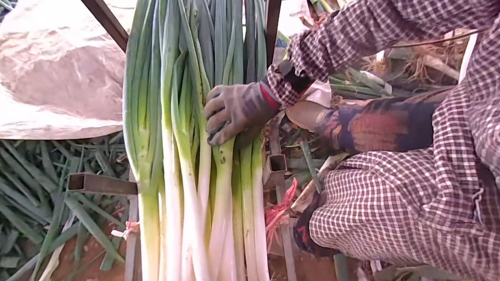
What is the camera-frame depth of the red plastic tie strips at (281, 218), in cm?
50.4
